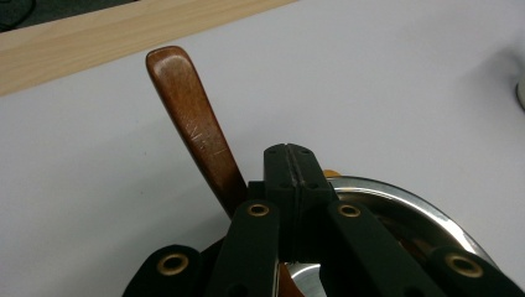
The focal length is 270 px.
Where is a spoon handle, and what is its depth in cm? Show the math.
Location: (195, 133)
Edges: (182, 138), (217, 120)
Apparent span = sqrt((217 - 182)**2 + (138 - 120)**2) = 39 px
Physical span ~ 1.1 cm
Depth = focal length * physical span / apparent span = 270 * 1.1 / 39 = 7.6 cm
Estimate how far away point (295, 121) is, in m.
0.203
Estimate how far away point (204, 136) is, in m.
0.078
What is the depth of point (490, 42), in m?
0.310
